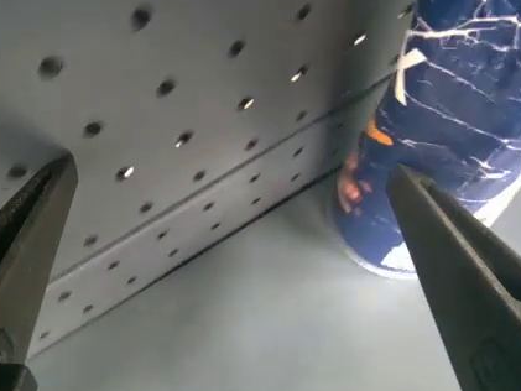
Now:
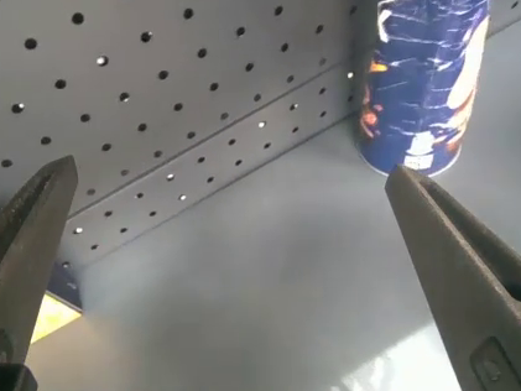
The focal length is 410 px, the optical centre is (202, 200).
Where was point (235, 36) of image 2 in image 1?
[156, 96]
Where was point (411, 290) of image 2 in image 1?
out of view
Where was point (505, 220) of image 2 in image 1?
out of view
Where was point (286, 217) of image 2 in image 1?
[242, 340]
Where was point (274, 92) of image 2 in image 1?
[225, 165]
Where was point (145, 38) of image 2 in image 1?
out of view
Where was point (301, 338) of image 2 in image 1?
out of view
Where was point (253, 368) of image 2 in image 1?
out of view
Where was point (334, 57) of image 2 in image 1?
[318, 108]
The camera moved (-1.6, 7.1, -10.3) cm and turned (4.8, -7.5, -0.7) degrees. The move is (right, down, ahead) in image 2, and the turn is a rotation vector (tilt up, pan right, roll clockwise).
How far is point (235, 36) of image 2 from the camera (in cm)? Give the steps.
Same point in image 1: (156, 96)
Lens distortion: small
Without the rotation = (156, 96) rotated by (-4.8, 7.5, 0.7) degrees = (211, 132)
Shift in y = 132 - 36 = 96 px
Pixels from centre = 132 - 200 = -68 px
Depth = (focal length * move down - pixels from centre * move ahead) / shift = (410 * 7.1 - (-68) * (-10.3)) / 96 = (2911 - 700.4) / 96 = 2210.6 / 96 = 23.0 cm
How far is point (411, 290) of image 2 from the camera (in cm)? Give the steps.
Same point in image 1: out of view, so can't triangulate
Depth by eye: about 24.1 cm
